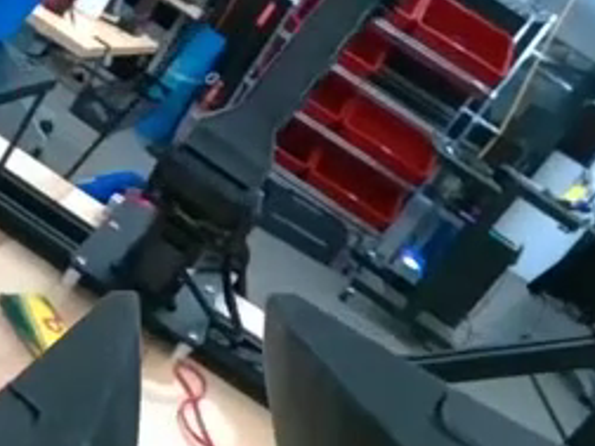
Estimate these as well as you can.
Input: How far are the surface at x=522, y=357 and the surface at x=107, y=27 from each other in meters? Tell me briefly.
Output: About 1.7 m, straight-line.
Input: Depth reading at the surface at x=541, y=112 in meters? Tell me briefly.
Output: Its depth is about 4.2 m.
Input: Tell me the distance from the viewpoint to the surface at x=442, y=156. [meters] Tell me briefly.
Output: 4.1 m from the camera.
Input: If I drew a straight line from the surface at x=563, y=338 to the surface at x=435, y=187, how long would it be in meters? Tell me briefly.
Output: The distance is about 3.6 m.
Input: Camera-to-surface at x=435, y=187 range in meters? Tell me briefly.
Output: 4.2 m.
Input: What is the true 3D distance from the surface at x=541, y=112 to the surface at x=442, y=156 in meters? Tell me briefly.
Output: The distance is about 0.5 m.
